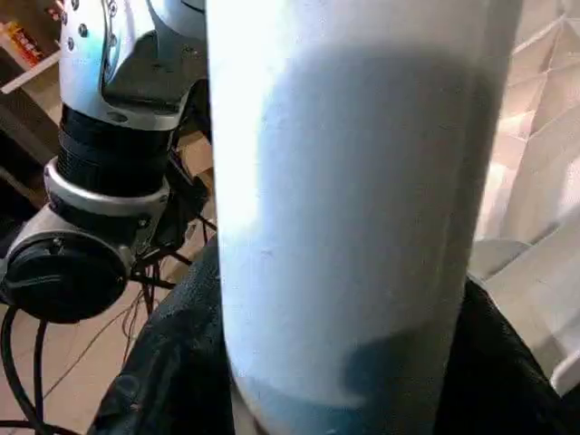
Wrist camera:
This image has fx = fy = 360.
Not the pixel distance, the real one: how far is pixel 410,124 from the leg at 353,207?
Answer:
1.4 centimetres
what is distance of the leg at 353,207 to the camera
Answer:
5.2 centimetres
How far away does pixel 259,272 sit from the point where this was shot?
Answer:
6.0 centimetres
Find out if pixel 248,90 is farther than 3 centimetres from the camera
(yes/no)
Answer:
Yes
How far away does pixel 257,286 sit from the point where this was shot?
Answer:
6.1 centimetres
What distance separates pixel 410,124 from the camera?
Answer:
4.8 centimetres
